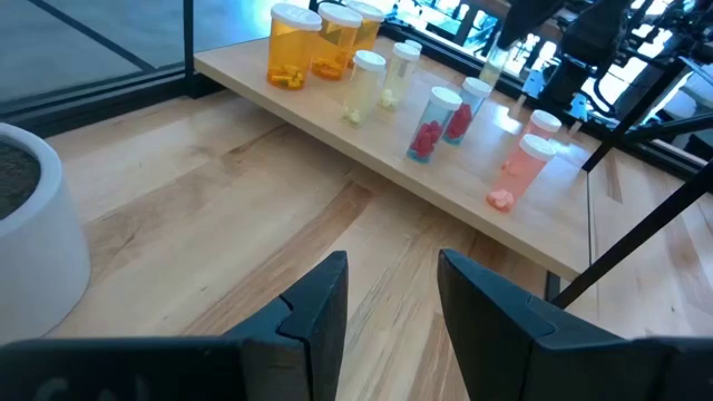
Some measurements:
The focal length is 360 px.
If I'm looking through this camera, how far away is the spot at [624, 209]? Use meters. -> 0.453 m.
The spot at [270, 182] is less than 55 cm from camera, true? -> Yep.
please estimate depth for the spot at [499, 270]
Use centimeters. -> 30.5 cm.
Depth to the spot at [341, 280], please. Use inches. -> 3.4 in.
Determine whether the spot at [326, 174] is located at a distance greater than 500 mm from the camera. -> Nope.
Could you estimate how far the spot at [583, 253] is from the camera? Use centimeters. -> 28.4 cm.
